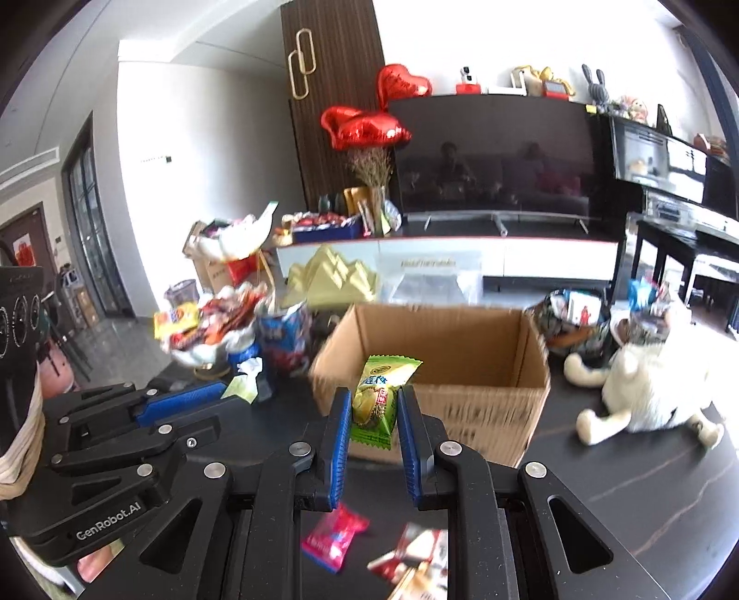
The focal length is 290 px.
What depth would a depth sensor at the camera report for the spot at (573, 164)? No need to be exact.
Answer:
115 centimetres
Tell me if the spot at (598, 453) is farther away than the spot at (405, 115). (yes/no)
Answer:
no
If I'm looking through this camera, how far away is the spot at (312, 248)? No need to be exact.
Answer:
155 centimetres
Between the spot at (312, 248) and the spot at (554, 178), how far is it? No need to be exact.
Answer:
146 centimetres
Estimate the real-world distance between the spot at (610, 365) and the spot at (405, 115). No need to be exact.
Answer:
154 centimetres
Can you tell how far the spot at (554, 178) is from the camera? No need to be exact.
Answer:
124 centimetres
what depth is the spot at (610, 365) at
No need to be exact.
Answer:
35 centimetres
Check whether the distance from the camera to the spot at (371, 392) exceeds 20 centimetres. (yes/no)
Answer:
no
